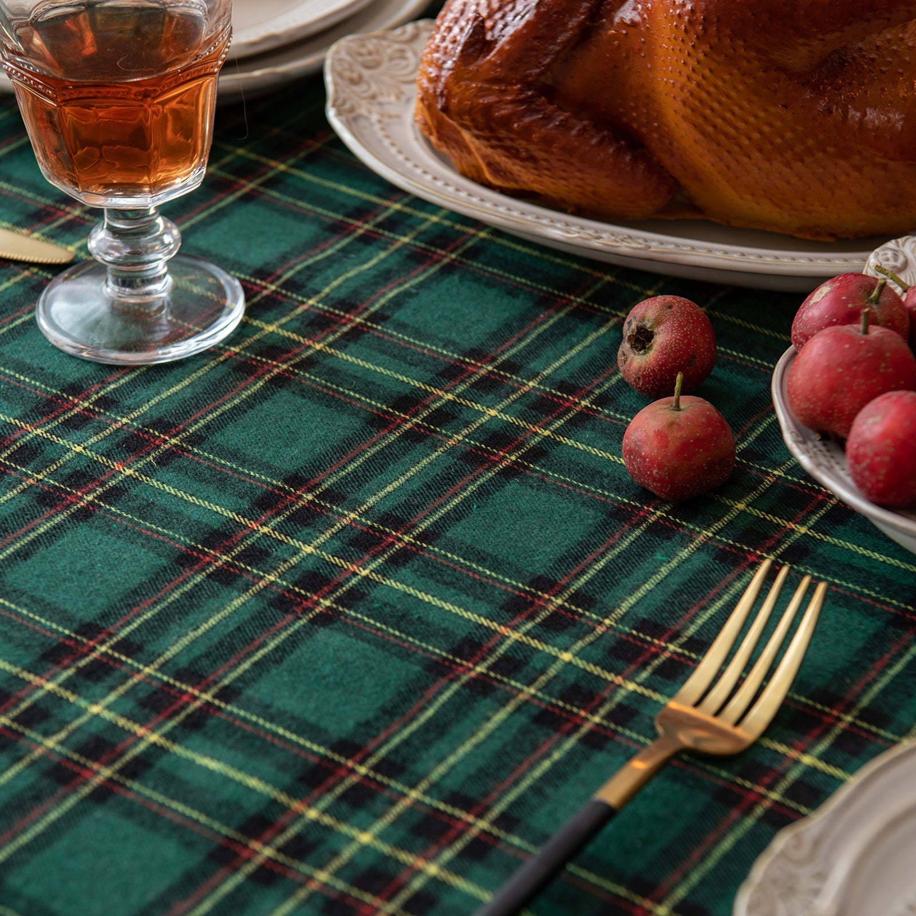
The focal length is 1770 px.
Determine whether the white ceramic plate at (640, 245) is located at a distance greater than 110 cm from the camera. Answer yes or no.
No

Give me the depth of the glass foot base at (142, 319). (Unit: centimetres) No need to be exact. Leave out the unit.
64

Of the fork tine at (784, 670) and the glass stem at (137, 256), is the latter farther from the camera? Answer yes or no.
Yes

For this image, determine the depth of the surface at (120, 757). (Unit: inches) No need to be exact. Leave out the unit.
19

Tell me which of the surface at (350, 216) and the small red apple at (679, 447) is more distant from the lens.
surface at (350, 216)

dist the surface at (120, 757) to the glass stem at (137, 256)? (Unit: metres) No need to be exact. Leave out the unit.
0.22

